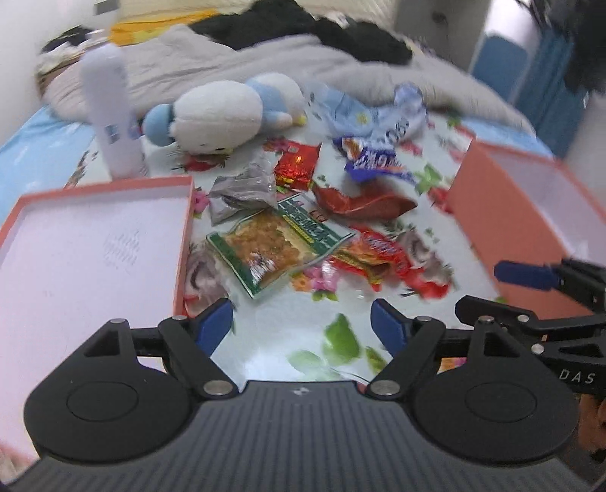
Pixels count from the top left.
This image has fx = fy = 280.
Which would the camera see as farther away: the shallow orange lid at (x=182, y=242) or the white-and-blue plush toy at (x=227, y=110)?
When the shallow orange lid at (x=182, y=242) and the white-and-blue plush toy at (x=227, y=110) are compared by camera distance, the farther is the white-and-blue plush toy.
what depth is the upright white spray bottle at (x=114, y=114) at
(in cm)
From where the picture was taken, the upright white spray bottle at (x=114, y=114) is about 25.6 centimetres away.
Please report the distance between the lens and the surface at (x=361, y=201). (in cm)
Along the camera's viewing axis, the surface at (x=361, y=201) is 34.5 centimetres out.
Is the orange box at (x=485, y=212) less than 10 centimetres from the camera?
no
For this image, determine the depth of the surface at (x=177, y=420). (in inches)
Looking through the camera, the surface at (x=177, y=420) is about 1.8 inches away.
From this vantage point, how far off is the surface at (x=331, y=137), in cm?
The range from the camera to the surface at (x=331, y=137) is 47.7 centimetres.
